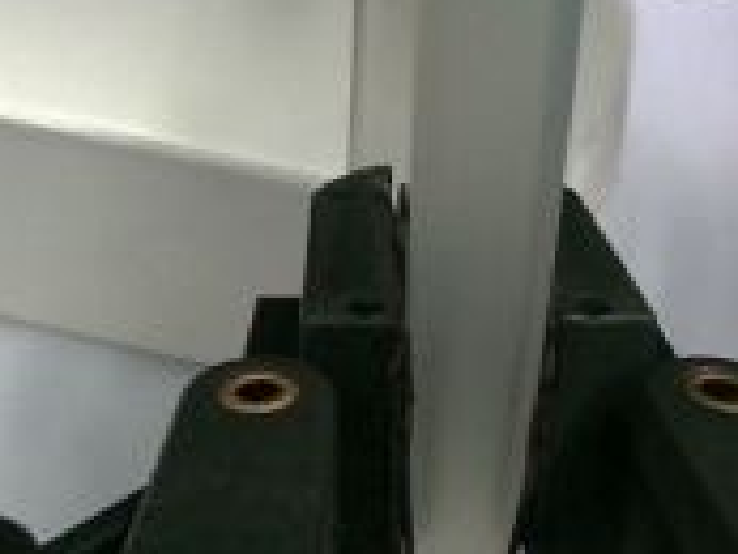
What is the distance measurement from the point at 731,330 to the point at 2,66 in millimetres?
257

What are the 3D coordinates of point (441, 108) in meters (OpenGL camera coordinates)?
(0.005, 0.011, -0.062)

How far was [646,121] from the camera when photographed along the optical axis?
34.9cm

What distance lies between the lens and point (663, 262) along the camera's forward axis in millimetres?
307

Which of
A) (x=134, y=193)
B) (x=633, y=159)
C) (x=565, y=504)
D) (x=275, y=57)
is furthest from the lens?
(x=633, y=159)

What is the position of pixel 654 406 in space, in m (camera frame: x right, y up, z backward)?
(0.022, -0.010, -0.072)

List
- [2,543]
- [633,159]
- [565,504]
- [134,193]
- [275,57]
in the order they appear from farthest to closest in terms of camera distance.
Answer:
1. [633,159]
2. [275,57]
3. [134,193]
4. [565,504]
5. [2,543]

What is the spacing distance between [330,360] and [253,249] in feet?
0.456

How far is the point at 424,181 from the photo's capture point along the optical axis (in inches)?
2.58

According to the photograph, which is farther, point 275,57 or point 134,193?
point 275,57

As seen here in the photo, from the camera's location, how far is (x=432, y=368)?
74 millimetres

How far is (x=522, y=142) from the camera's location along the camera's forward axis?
0.208 feet

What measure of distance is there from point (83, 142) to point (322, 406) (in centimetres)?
14.7

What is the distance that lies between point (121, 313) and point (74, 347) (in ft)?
0.103

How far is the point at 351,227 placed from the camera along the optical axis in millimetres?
96

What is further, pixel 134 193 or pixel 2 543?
pixel 134 193

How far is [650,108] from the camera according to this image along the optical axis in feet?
1.160

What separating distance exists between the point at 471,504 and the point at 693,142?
294mm

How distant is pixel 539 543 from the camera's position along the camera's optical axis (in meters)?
0.082

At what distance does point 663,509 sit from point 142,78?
0.268 m

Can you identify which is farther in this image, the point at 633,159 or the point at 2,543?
the point at 633,159

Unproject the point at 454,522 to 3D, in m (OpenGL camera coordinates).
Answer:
(0.007, -0.021, -0.081)

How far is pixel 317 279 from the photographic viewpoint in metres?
0.086
